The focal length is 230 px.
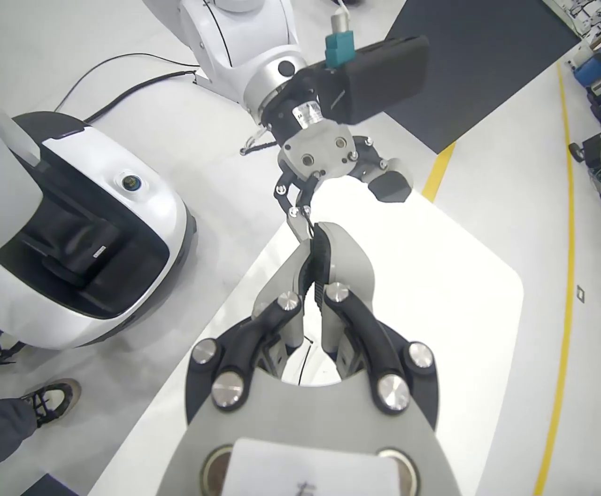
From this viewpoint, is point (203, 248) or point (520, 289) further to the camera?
point (203, 248)

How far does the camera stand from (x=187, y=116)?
1210 mm

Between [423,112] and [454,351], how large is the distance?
1412 millimetres

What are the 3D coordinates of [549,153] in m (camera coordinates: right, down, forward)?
(2.504, -0.815, 2.125)

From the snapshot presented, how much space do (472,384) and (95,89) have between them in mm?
1994

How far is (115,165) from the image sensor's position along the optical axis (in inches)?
25.97

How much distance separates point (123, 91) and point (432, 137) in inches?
74.61

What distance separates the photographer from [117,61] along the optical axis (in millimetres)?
1212

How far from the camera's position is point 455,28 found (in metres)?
0.99

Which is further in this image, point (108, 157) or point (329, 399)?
point (108, 157)

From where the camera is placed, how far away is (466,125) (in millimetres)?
1285

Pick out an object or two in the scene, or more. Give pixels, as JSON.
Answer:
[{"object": "zip tie", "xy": [305, 364]}]

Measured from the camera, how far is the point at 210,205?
1.10 metres

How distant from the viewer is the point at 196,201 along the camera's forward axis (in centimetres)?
108.4

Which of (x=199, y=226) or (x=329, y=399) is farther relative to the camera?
(x=199, y=226)

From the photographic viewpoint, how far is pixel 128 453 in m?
0.26

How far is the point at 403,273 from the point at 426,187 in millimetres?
1334

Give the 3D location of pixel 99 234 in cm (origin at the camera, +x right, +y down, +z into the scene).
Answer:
(-66.6, 0.3, 68.8)
